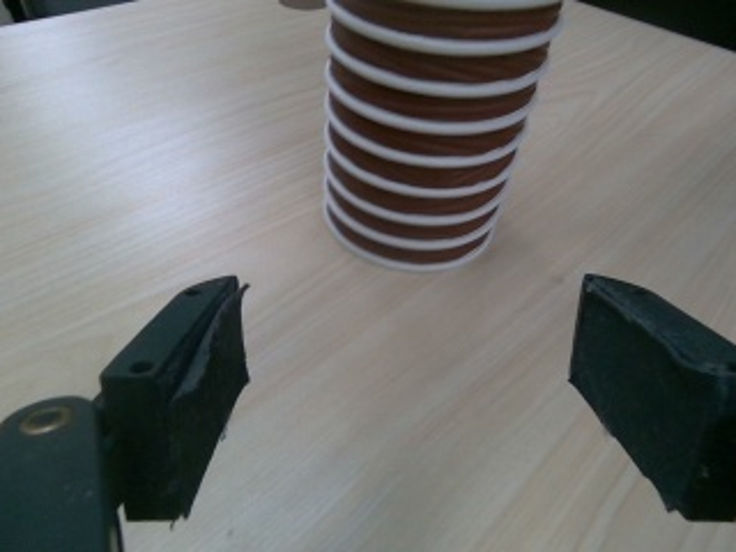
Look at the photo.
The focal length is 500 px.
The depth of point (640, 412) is 0.082 m.
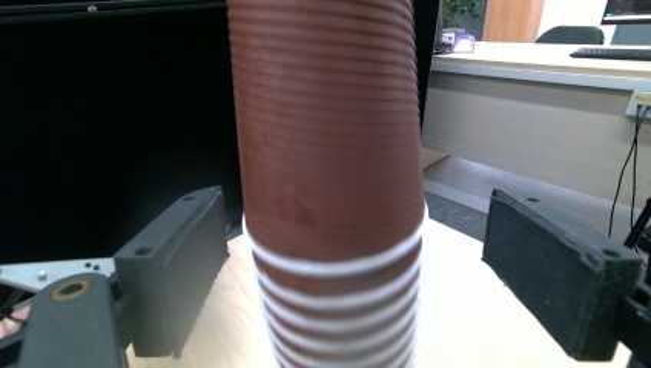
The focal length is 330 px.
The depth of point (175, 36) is 1.109 m.
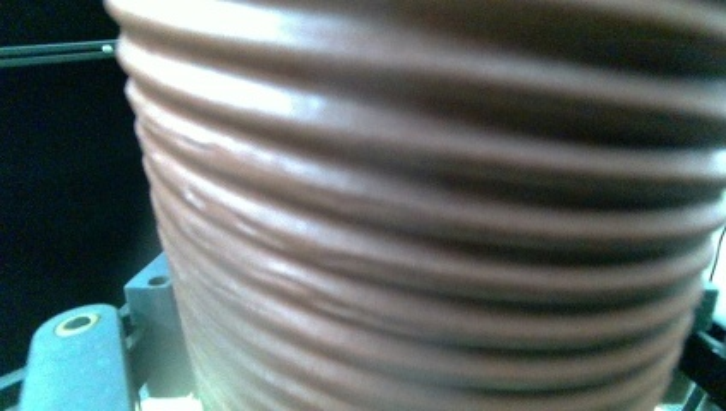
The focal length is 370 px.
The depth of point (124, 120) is 1.009 m.
